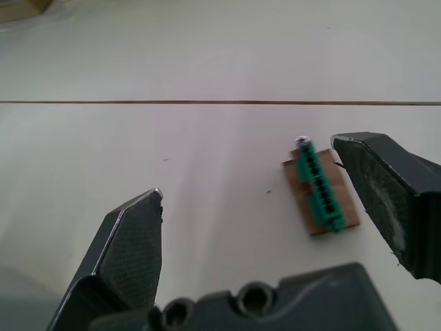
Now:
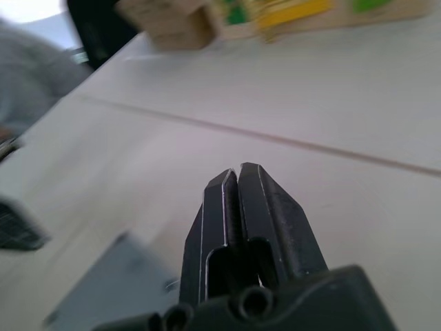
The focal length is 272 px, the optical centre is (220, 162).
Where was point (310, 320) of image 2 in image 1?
on the gripper
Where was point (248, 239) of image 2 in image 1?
on the gripper
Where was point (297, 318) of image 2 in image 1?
on the gripper
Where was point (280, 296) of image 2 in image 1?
on the gripper
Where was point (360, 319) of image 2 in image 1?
on the gripper
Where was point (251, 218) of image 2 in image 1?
on the gripper
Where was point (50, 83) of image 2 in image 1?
out of view
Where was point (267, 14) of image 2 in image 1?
out of view
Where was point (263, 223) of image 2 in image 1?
on the gripper
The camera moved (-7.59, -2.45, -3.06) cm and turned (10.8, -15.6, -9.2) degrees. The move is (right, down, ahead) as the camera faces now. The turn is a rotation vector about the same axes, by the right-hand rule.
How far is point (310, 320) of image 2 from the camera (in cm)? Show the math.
Same point in image 1: it moves with the camera, so can't triangulate
Depth by eye ≈ 4.6 cm
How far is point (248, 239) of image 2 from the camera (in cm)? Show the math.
Same point in image 1: it moves with the camera, so can't triangulate
Depth by eye ≈ 6.3 cm
